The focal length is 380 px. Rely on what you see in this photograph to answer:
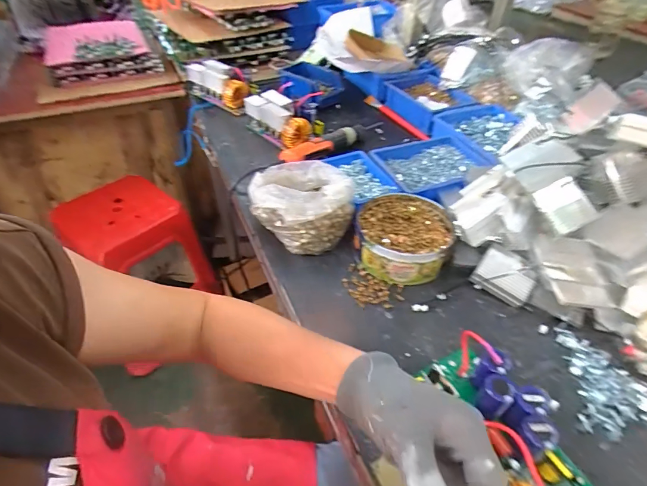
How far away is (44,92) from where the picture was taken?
1.16 m

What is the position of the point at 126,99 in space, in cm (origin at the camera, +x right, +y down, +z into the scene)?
(-61.2, -44.7, 118.2)

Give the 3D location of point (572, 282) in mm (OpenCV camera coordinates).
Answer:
(323, 51, 488)

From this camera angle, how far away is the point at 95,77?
1.16m

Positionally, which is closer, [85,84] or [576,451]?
[576,451]

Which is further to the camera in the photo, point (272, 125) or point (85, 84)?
point (85, 84)

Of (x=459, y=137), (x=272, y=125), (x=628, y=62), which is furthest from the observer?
(x=628, y=62)

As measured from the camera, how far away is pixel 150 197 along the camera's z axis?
1.12 meters

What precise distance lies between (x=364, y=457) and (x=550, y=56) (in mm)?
860

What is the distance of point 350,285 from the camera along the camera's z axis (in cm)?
55.3

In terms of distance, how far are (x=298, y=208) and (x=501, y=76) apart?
0.64 m

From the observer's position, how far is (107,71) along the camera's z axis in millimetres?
1160

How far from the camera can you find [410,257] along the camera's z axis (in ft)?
1.74

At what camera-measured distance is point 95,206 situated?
3.637ft

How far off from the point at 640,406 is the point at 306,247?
0.46m

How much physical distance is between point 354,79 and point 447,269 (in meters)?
0.63

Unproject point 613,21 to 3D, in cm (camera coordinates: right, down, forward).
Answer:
(101.6, -77.3, 131.6)

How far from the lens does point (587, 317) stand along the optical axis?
507 mm

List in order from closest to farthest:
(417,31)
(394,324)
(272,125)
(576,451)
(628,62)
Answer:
(576,451) < (394,324) < (272,125) < (417,31) < (628,62)

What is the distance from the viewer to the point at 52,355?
250 millimetres

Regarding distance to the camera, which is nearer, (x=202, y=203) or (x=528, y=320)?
(x=528, y=320)

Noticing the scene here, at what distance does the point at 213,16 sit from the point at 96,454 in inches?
46.61

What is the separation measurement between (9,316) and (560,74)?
3.124 ft
